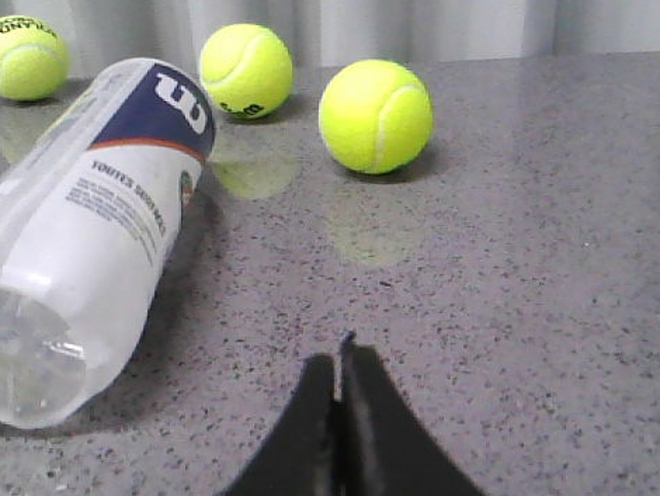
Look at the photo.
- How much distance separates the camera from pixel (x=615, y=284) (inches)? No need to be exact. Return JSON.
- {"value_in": 12}
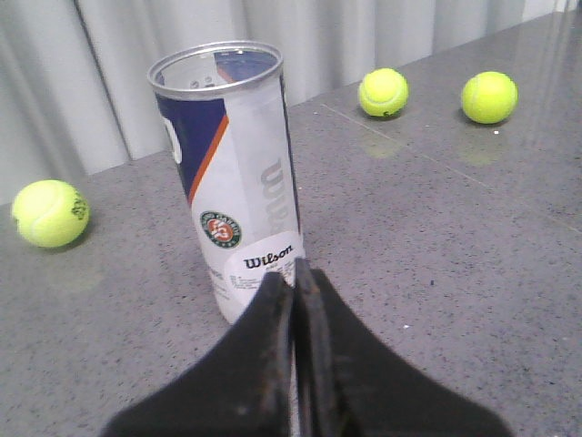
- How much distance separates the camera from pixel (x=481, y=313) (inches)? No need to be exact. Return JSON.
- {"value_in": 14}
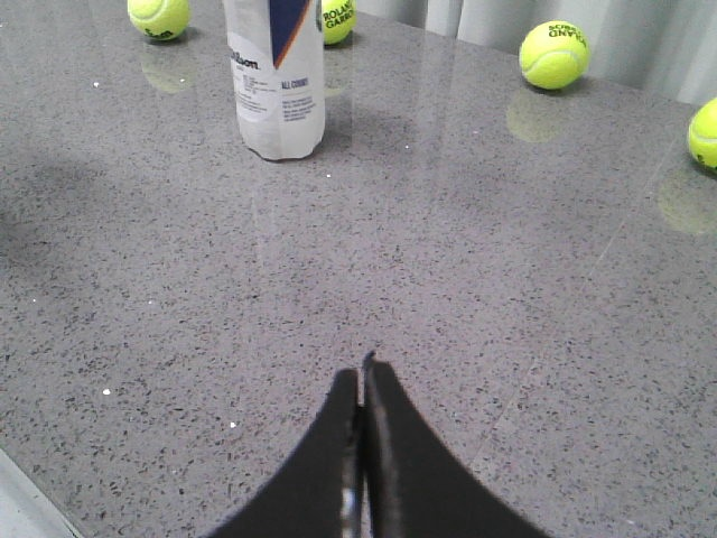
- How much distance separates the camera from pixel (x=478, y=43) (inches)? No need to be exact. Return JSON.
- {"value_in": 27}
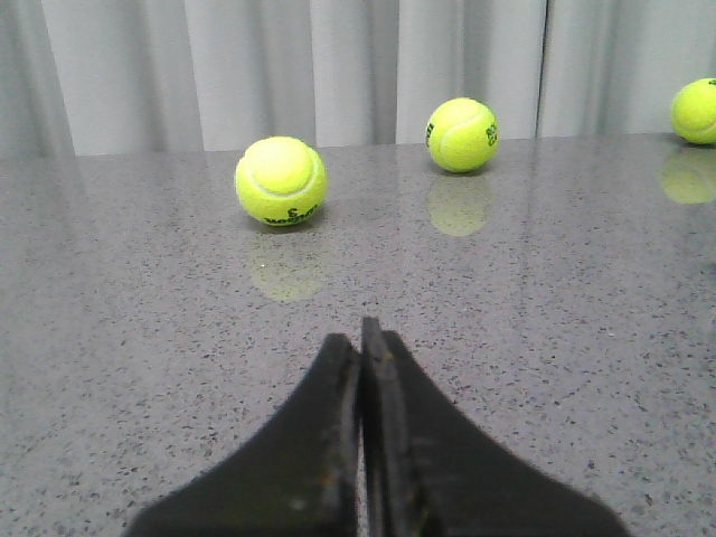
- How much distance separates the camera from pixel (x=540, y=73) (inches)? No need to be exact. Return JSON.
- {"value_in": 25}
